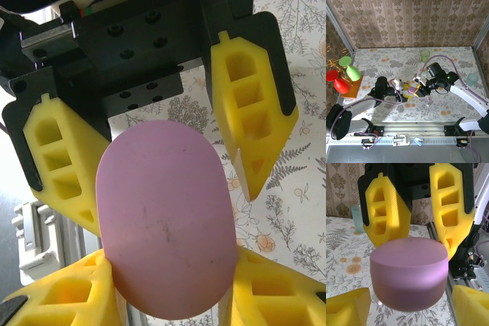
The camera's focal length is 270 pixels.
**Question:** distance the point at (x=263, y=253) and the smooth pebble-shaped plastic case at (x=164, y=224)
Give it in m. Answer in JSON.
**Answer:** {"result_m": 0.239}

**Question:** Between the point at (x=15, y=29) and the smooth pebble-shaped plastic case at (x=164, y=224), which is further from where the shot was taken? Answer in JSON.
**Answer:** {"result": "point at (x=15, y=29)"}

**Question:** Is the camera more than 0.07 metres away from the point at (x=56, y=148)? Answer in JSON.
**Answer:** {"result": true}

**Question:** Say which is more distant from the camera: the point at (x=209, y=42) or the point at (x=93, y=239). Answer in JSON.
**Answer:** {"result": "point at (x=93, y=239)"}

**Question:** Give me the range from the camera to the point at (x=72, y=285). Give it in m. Answer in JSON.
**Answer:** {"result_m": 0.069}

